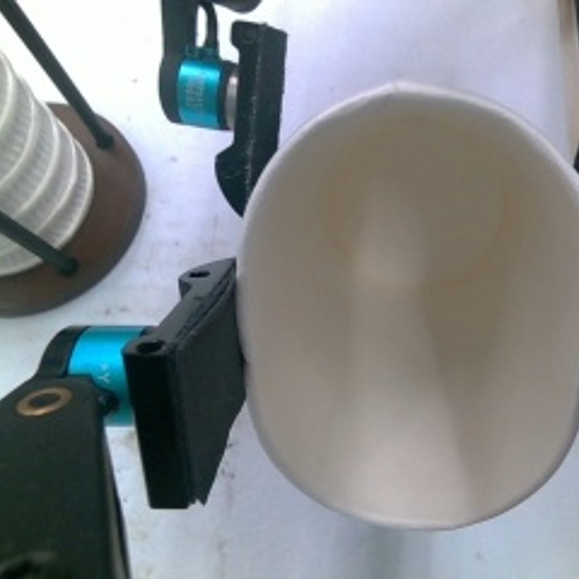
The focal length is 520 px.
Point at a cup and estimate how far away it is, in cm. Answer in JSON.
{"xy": [423, 259], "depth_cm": 12.3}
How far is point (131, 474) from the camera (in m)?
0.20
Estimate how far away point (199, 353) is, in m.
0.08
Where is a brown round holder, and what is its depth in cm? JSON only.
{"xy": [18, 295], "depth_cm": 22.0}
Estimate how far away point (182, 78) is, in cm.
11.0
